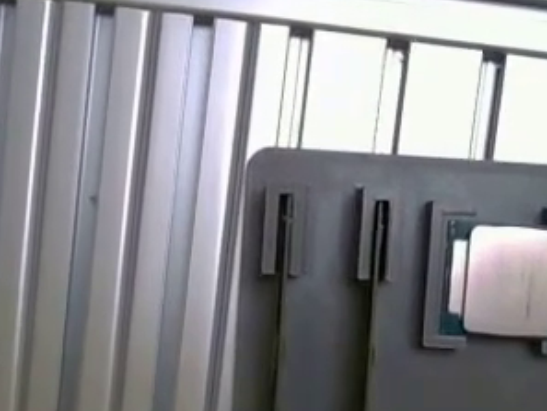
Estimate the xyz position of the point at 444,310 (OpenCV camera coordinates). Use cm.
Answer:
(6.7, 4.1, 28.0)

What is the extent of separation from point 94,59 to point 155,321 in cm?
11.2

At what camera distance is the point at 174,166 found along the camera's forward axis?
12.06 inches

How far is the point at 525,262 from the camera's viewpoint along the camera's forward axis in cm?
27.7

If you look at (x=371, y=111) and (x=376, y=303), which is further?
(x=371, y=111)

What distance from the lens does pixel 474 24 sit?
30.6 cm

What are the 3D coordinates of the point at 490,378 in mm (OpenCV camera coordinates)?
(89, 71, 288)

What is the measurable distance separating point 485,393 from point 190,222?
14.1 cm

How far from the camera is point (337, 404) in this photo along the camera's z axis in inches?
11.36

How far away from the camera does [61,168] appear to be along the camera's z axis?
30.7 cm

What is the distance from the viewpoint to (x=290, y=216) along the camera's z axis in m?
0.268

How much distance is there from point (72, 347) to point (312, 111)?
0.140 metres

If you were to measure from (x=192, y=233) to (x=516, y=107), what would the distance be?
0.144m

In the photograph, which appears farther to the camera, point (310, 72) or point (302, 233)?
point (310, 72)

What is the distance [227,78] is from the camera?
0.307 m

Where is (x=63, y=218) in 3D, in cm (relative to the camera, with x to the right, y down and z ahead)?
(-8.7, 0.6, 30.6)

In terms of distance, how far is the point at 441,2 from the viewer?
1.010 ft

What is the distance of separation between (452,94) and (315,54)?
0.192 feet

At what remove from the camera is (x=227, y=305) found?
0.301 meters

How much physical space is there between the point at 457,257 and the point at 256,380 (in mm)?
95
